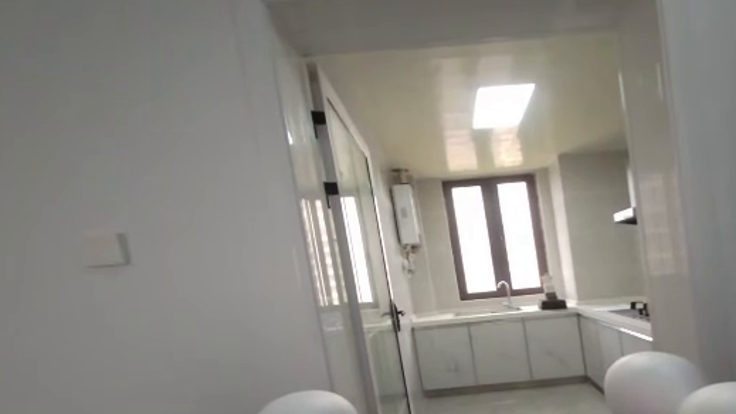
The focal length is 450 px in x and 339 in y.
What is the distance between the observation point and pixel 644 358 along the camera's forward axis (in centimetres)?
60.1

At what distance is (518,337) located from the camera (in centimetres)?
336.6

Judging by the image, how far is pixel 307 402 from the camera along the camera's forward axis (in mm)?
638

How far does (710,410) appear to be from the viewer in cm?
38.0
